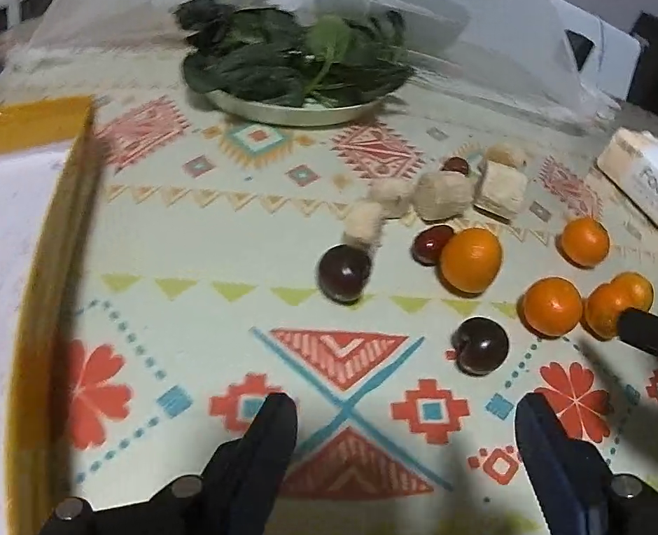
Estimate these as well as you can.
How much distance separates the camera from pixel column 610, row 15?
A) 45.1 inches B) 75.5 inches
A) 45.1 inches
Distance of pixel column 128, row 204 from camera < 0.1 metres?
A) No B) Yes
A) No
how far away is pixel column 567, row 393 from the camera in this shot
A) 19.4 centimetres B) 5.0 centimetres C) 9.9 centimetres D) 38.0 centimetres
A) 19.4 centimetres
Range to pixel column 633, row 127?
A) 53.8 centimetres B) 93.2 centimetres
A) 53.8 centimetres
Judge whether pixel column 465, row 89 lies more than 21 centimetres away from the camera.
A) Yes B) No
A) Yes
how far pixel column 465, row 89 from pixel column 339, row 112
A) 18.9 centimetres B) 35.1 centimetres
A) 18.9 centimetres
